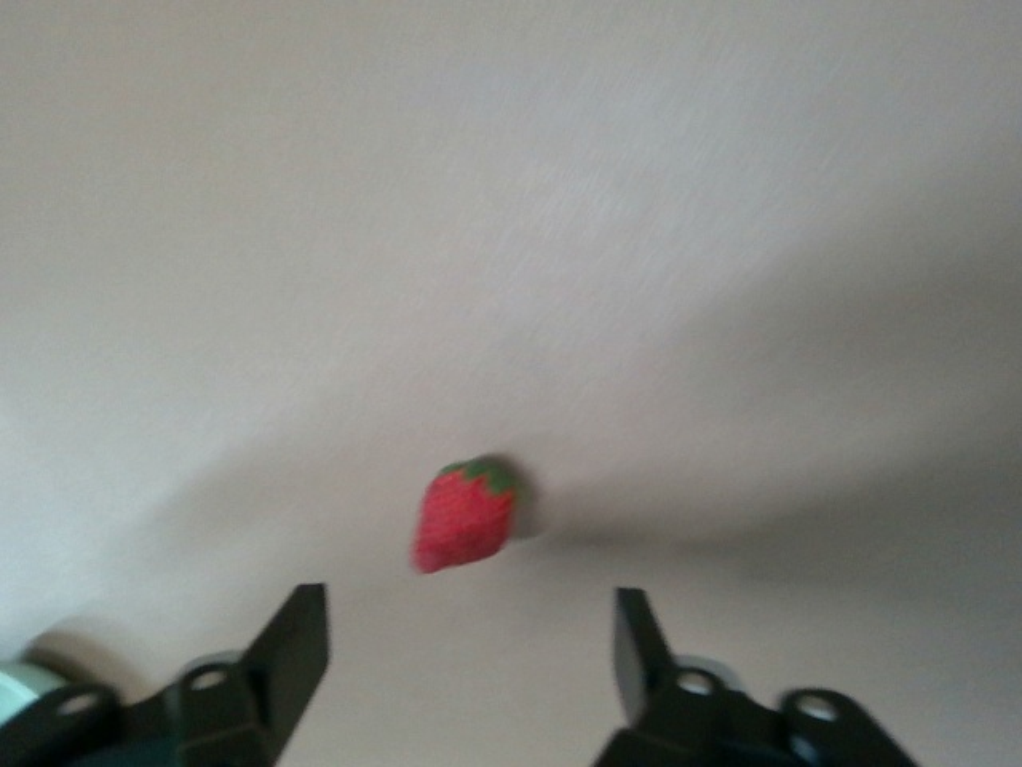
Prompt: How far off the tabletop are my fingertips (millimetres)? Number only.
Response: 54

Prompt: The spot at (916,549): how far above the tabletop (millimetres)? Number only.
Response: 0

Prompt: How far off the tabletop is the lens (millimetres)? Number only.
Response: 182

